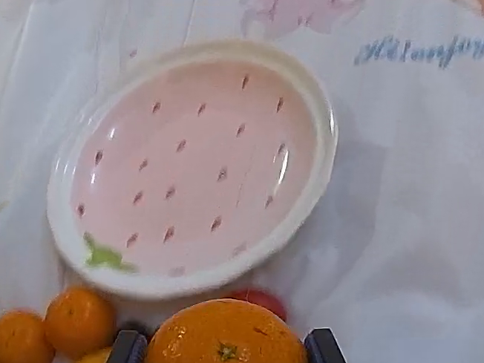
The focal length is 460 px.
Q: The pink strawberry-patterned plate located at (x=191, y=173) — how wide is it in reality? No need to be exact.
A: 20 cm.
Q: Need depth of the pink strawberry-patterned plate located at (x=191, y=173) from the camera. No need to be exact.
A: 31 cm.
